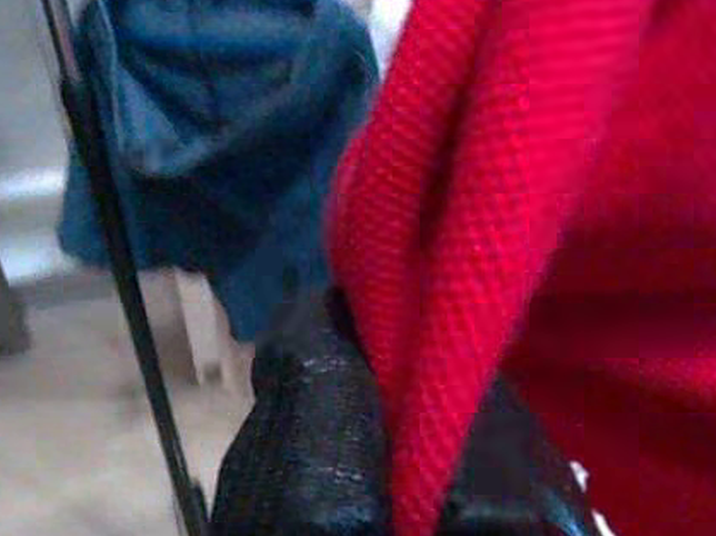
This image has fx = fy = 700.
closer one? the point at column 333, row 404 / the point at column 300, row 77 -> The point at column 333, row 404
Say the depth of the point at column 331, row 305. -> About 75 millimeters
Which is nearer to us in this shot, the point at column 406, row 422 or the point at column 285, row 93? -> The point at column 406, row 422
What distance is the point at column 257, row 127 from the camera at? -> About 552 millimeters
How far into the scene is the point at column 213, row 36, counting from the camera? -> About 578 millimeters
